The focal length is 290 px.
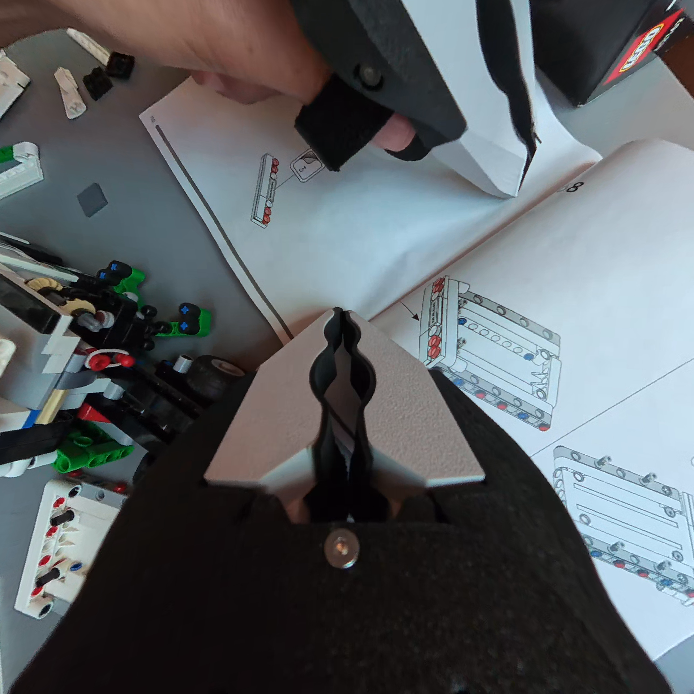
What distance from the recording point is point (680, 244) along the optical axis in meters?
0.111

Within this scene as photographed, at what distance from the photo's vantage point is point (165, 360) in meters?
0.171

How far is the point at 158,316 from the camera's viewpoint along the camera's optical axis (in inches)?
6.89

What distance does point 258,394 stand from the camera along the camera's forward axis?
87 millimetres

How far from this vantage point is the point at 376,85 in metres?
0.076

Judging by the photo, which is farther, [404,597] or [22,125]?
[22,125]

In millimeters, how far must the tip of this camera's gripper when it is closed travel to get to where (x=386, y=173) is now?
79

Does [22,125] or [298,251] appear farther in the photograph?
[22,125]

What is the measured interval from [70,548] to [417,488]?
0.224m

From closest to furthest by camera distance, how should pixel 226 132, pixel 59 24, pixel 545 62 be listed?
pixel 59 24 → pixel 545 62 → pixel 226 132

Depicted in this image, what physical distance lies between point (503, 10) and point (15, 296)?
0.191m

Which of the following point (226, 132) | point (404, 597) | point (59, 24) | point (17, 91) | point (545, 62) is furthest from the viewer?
point (17, 91)

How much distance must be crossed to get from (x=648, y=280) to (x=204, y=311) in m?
0.199

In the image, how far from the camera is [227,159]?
0.562ft

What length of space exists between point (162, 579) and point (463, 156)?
0.139 meters

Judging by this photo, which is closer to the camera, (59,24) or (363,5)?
(363,5)

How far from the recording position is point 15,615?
175 millimetres

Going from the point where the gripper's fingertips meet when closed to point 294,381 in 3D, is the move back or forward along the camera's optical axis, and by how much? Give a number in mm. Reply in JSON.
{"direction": "back", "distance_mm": 61}

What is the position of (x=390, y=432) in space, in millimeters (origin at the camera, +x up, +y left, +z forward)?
(-22, -11, 75)

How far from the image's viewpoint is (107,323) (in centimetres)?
12.8

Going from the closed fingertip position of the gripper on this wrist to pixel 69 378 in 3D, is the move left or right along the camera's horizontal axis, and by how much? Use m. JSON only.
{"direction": "left", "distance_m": 0.111}

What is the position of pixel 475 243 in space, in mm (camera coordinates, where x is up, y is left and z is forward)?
(51, -63, 143)

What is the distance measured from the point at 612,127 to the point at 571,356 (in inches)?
4.63

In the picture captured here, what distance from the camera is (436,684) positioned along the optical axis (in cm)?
3.7

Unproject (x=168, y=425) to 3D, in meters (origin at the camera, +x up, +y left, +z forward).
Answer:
(-0.037, 0.085, 0.138)

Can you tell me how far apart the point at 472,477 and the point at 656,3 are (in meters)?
0.175

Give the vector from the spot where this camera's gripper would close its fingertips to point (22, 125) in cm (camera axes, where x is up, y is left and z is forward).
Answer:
(14.3, 23.0, 5.5)
